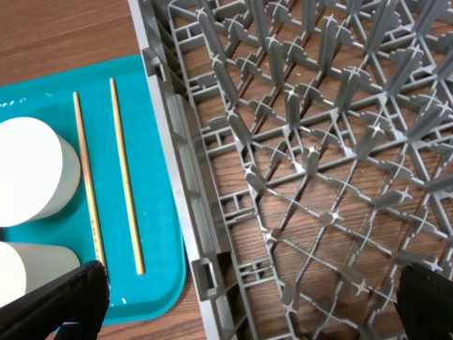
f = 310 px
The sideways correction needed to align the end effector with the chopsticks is 15 centimeters to the left.
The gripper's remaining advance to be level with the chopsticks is 25 centimeters.
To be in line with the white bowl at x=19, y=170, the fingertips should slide 25 centimeters to the left.
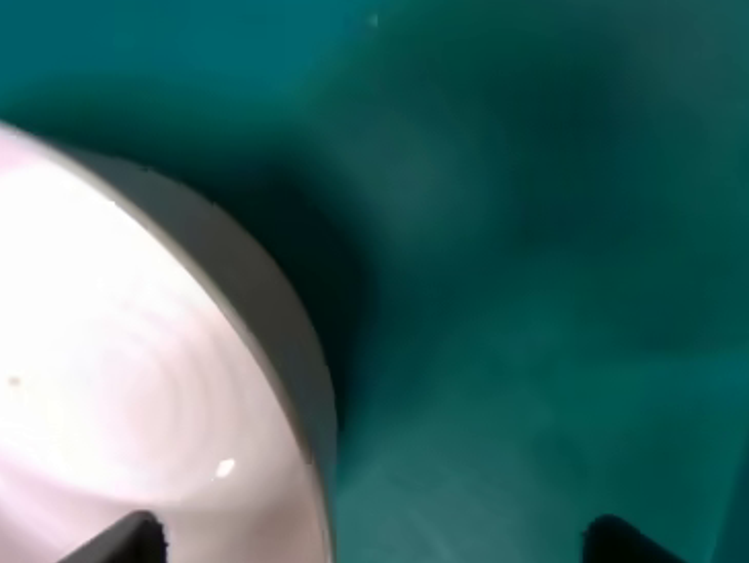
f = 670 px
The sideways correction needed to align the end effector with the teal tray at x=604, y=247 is 4 centimeters to the right.
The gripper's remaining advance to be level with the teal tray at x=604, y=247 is 4 centimeters.
